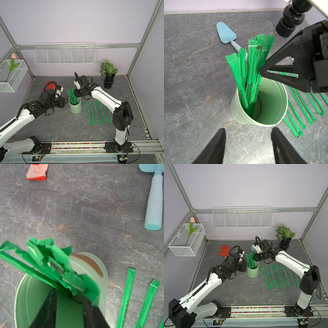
Work out how far left or right the loose straws at (125, 299) is from the claw. Use a full sentence. The side-to-side move that centers the gripper on the loose straws at (125, 299) is 11.3 cm to the right.
Give me the range from the camera to the loose straws at (125, 299). Use a full sentence. Along the camera's viewing axis, the loose straws at (125, 299) are 22.8 cm out.
